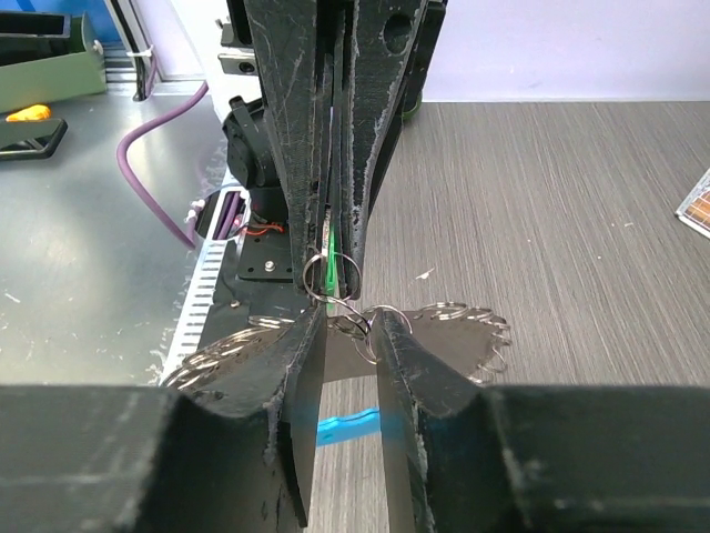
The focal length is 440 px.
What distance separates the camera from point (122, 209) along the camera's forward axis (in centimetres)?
51.8

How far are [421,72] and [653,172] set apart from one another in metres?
0.51

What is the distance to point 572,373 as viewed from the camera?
1.244 ft

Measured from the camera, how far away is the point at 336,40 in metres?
0.12

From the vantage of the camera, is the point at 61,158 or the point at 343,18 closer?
the point at 343,18

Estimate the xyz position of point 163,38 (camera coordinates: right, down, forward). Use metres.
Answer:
(-0.293, -0.345, 0.652)

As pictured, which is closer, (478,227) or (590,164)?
(478,227)

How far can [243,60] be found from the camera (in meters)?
0.16

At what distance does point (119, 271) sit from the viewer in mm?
461

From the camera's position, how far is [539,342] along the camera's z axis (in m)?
0.40

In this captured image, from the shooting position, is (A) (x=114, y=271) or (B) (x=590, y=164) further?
(B) (x=590, y=164)

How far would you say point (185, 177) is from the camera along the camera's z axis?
0.55 meters

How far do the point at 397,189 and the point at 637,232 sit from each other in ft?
0.89

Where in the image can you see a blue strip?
(350, 423)

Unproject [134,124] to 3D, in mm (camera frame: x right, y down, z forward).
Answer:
(-321, -204, 623)

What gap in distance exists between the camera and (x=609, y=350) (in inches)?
15.40

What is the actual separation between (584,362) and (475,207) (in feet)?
0.68

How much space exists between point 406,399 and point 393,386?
1.4 centimetres
